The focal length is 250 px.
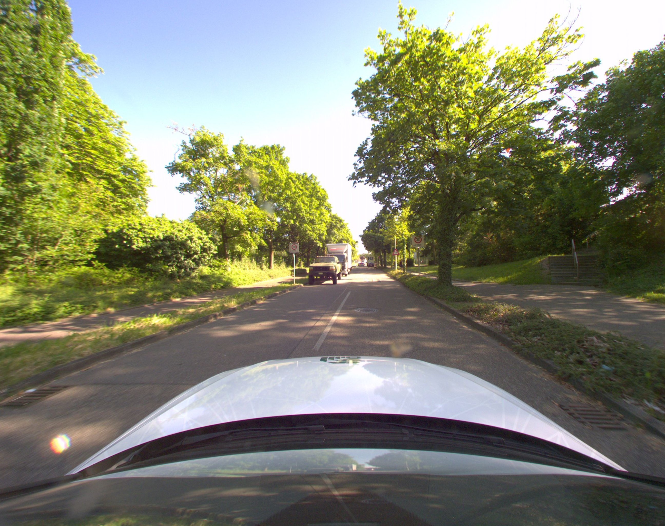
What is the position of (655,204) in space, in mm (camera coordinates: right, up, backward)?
(14085, 2499, -10994)

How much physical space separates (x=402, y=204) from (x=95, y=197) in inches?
588

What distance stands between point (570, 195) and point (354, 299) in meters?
11.6

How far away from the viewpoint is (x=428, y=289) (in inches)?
430

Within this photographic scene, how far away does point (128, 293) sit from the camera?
9.63 meters

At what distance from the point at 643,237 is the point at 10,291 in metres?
26.4

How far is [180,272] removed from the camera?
13280mm

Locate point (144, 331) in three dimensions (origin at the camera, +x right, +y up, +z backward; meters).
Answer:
(-4.06, -1.45, -5.24)

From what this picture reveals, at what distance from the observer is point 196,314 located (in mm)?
7416

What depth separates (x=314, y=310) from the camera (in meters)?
7.86

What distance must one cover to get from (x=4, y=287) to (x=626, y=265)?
25.7 metres

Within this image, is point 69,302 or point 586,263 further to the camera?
point 586,263

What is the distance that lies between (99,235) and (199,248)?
4.08m

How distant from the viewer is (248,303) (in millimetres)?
9349

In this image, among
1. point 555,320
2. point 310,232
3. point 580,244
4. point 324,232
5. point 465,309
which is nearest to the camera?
point 555,320

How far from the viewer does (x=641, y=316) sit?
19.7ft

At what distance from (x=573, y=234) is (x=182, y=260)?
83.8ft

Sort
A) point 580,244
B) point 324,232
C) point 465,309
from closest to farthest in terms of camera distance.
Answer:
point 465,309, point 580,244, point 324,232

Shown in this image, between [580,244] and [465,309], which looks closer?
[465,309]

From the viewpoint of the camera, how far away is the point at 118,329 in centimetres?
588

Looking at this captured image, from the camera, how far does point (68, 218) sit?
31.1ft

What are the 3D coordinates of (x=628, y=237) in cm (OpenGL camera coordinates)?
(1401, 112, -1197)

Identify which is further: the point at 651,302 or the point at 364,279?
the point at 364,279
